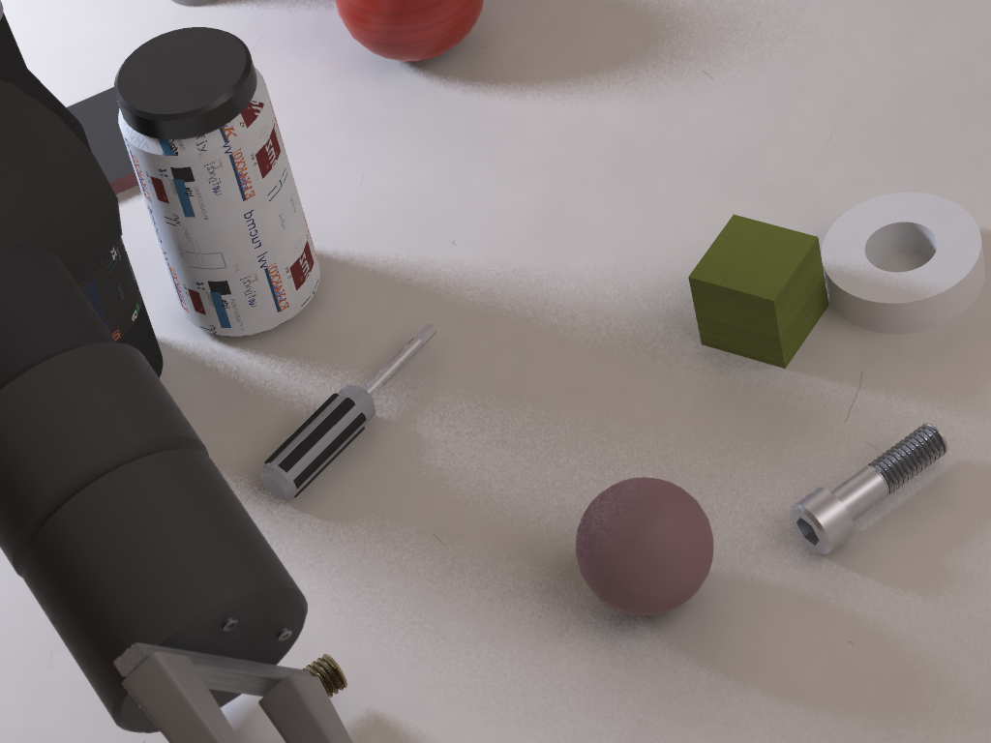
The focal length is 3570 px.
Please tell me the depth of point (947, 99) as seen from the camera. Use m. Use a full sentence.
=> Relative to the camera, point (947, 99) sits at a depth of 1.66m.
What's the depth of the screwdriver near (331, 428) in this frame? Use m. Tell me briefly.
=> The screwdriver near (331, 428) lies at roughly 1.56m from the camera.
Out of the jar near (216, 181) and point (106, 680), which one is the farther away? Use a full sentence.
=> Ranking the jar near (216, 181) and point (106, 680) by depth, the farther comes out as the jar near (216, 181).
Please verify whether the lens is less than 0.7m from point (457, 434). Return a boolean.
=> False
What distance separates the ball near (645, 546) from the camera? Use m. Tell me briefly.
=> From the lens, the ball near (645, 546) is about 1.43m away.
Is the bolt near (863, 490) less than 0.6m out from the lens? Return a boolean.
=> False
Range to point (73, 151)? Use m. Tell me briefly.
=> The z-distance from the camera to point (73, 151) is 1.16m.
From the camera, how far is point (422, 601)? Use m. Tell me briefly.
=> Along the camera's viewing axis, point (422, 601) is 1.50m out.
